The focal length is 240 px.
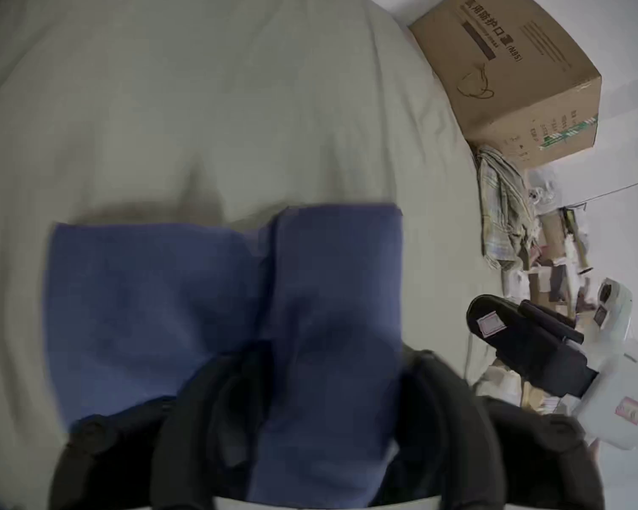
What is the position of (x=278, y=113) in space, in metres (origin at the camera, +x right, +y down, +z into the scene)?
(-0.040, -0.135, 0.204)

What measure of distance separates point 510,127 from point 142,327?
866 mm

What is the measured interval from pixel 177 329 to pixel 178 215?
0.074 m

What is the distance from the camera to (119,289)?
4.15 inches

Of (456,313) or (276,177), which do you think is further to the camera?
(456,313)

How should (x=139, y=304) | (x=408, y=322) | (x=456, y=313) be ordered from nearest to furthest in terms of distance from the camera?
(x=139, y=304) < (x=408, y=322) < (x=456, y=313)

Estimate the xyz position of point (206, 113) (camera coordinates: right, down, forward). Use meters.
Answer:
(-0.094, -0.116, 0.164)

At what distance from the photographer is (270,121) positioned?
0.650ft

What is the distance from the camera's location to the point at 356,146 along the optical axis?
25.7 cm

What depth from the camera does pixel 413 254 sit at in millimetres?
282

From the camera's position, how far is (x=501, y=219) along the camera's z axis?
0.507 meters

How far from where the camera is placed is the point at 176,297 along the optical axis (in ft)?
0.399

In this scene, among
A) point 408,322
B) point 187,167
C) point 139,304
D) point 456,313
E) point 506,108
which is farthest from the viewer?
point 506,108

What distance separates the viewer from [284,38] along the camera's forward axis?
0.230m

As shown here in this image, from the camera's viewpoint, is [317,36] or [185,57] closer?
[185,57]

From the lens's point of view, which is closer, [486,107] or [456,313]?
[456,313]

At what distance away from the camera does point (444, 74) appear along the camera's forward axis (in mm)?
576

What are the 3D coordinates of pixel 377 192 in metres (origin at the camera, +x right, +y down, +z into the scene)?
(0.066, -0.071, 0.263)

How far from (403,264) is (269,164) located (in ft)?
0.594

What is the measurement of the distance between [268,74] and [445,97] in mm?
621

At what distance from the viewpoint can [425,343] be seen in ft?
0.896

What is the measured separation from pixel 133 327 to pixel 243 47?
284 mm

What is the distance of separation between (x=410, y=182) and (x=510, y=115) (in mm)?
501
